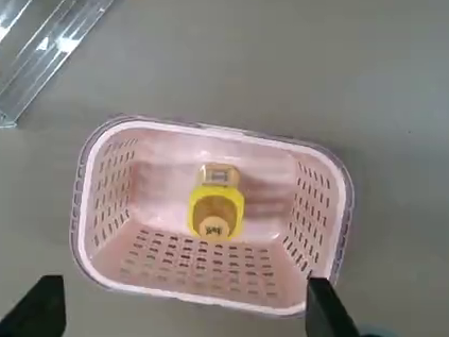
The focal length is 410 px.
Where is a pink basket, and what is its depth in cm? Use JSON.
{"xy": [134, 243], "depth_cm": 56.1}
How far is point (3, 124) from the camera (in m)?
0.613
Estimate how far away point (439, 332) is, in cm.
64.3
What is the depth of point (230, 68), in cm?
59.7
